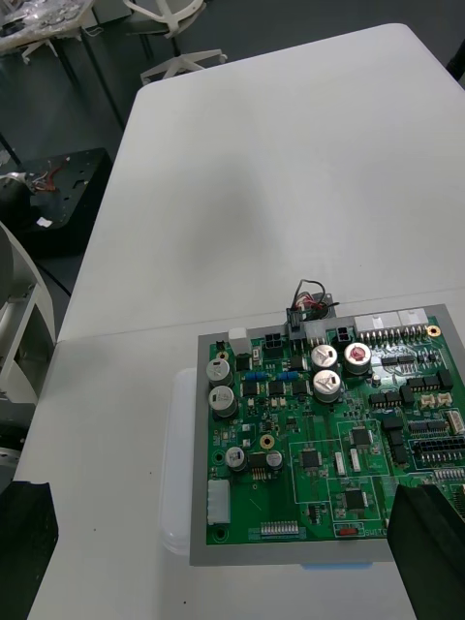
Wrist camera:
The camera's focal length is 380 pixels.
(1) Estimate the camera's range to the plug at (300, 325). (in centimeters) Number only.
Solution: 28.6
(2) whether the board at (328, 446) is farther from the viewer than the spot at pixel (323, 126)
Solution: no
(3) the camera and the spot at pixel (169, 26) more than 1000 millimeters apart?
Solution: yes
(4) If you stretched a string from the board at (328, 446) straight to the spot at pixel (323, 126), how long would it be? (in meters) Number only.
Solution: 0.681
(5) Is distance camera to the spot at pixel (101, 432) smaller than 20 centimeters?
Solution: no
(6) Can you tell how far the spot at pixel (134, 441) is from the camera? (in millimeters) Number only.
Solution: 422
